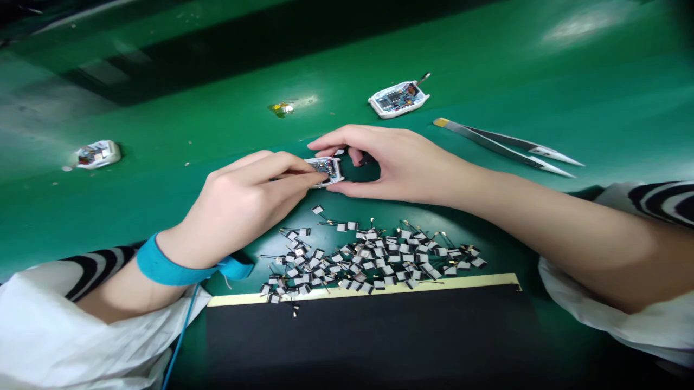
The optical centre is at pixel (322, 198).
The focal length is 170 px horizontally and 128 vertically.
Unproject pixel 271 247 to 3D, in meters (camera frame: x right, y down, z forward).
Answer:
(-0.049, 0.063, 0.163)

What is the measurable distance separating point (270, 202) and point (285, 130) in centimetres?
14.0

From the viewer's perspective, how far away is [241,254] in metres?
0.16

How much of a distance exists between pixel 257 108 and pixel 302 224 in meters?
0.18

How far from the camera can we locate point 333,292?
14.2 cm

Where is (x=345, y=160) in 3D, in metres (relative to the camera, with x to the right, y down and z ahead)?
(0.023, -0.050, 0.167)

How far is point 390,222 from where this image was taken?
152 mm

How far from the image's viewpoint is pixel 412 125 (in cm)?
17.0

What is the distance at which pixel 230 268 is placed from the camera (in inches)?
5.74

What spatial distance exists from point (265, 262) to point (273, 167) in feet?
0.40

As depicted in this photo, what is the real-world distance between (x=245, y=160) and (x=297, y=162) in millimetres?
35

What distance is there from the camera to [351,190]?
0.14 metres

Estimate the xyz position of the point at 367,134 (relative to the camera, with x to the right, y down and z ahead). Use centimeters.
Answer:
(3.0, -5.6, 11.2)

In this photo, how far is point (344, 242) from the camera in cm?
15.8

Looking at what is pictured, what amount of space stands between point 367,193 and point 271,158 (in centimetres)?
7.9

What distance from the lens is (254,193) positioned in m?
0.09

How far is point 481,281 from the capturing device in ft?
0.43
